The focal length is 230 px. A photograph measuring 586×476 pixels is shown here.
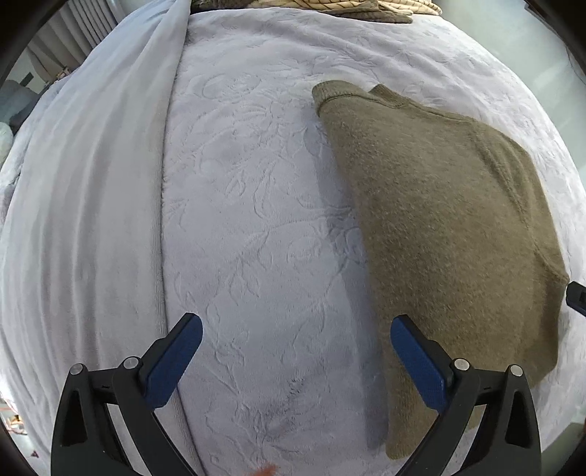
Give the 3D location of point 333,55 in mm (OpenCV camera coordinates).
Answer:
(54, -273, 233)

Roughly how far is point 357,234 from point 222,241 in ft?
0.338

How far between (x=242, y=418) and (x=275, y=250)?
0.457 ft

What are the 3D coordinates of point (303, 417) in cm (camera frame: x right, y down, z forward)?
(0.7, 12.9, 13.9)

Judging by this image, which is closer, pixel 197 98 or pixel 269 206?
pixel 269 206

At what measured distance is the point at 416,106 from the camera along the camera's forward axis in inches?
7.27

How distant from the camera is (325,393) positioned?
5.60 inches

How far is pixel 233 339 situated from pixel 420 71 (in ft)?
1.328

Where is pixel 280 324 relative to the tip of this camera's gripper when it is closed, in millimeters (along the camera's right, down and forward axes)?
(-10, 20, 27)

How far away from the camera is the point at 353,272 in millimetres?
160

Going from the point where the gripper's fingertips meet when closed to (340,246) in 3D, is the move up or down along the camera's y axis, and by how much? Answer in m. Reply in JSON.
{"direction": "up", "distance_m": 0.036}

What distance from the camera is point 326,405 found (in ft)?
0.458

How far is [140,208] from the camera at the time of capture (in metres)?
0.188

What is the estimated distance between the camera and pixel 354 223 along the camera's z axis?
0.168 metres

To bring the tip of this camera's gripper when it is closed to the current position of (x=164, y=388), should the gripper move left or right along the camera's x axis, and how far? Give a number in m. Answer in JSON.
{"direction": "left", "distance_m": 0.051}

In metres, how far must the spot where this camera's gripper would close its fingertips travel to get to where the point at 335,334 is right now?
0.044

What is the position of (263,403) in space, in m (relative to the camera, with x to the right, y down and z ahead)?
(-0.024, 0.119, 0.145)

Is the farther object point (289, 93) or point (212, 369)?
point (289, 93)

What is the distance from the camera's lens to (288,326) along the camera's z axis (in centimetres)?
15.7

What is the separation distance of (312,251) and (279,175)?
0.068 metres

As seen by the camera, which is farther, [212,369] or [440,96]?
[440,96]

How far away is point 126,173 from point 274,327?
240mm

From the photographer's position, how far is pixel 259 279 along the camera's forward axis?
0.166 m

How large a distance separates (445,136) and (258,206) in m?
0.198

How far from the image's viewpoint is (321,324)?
0.507 feet
